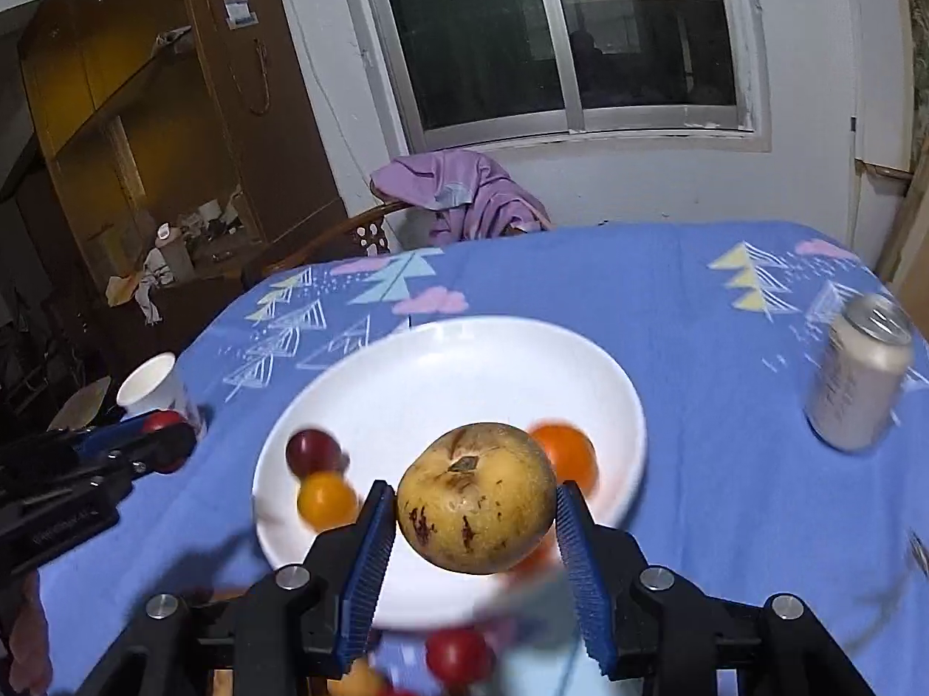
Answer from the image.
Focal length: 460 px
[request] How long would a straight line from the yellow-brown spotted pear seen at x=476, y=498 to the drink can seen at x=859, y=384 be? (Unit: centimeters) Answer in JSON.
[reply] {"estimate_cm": 24.0}
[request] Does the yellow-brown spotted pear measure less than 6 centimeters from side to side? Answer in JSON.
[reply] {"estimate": true}
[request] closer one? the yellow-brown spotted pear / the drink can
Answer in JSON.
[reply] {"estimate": "yellow-brown spotted pear"}
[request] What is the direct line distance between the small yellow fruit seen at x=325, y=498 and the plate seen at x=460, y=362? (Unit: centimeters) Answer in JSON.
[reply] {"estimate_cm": 16.4}
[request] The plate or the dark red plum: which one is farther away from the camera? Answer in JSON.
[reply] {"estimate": "plate"}
